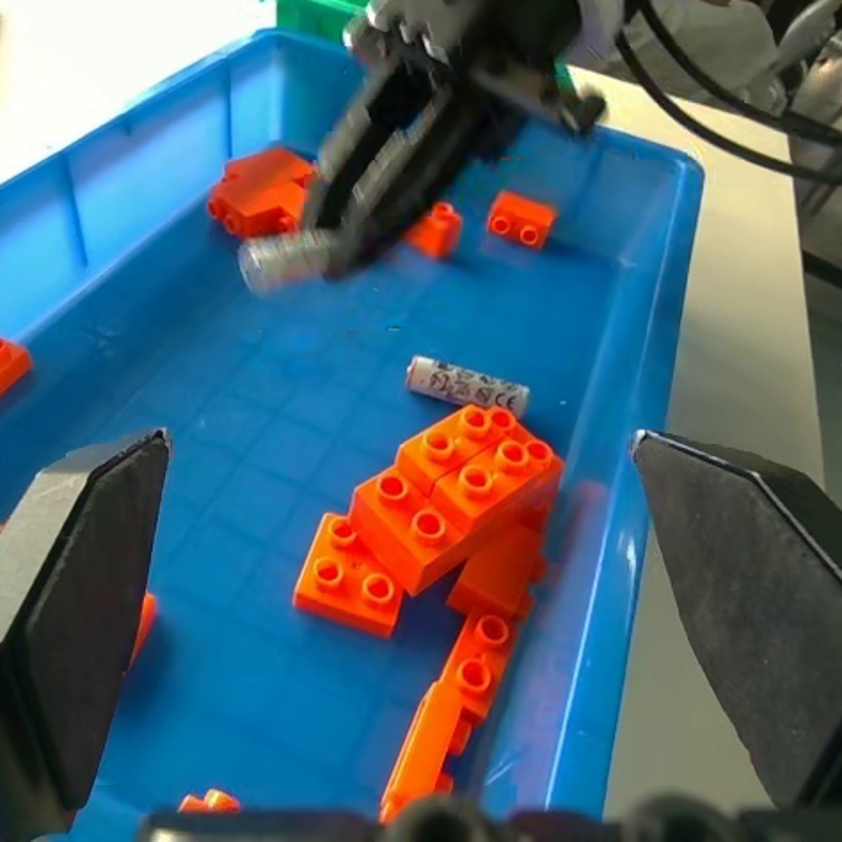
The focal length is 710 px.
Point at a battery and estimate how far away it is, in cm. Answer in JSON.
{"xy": [436, 379], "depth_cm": 25.7}
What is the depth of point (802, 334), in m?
0.34
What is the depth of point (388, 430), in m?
0.25
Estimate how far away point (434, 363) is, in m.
0.26
